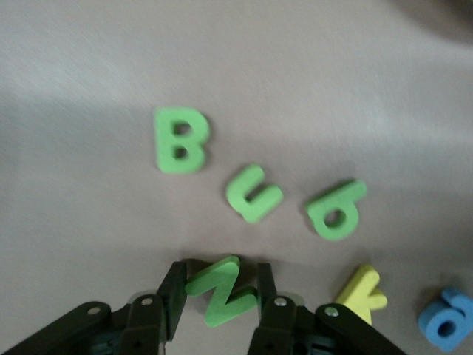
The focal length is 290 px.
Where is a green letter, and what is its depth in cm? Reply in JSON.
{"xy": [181, 154], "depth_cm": 14.7}
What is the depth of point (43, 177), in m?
0.149
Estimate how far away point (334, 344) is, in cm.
9.9
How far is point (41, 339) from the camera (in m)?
0.093
